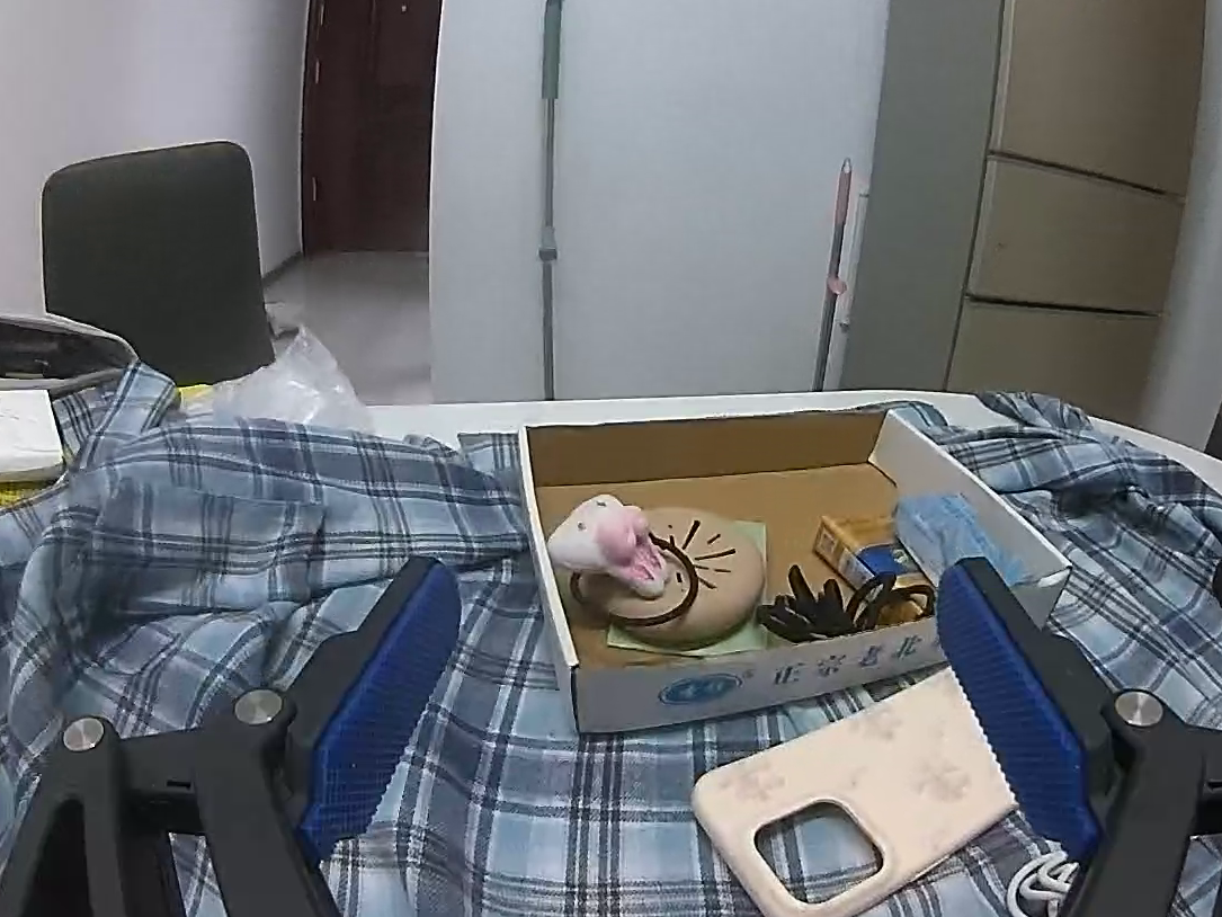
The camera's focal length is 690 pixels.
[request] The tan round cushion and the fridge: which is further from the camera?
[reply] the fridge
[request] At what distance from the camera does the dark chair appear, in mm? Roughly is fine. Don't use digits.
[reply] seven hundred thirty-five millimetres
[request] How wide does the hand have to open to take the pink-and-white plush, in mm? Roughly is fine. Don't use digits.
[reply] thirty-two millimetres
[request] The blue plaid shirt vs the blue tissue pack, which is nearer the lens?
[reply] the blue plaid shirt
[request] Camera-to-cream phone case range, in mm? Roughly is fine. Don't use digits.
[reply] two hundred nine millimetres
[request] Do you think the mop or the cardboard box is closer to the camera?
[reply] the cardboard box
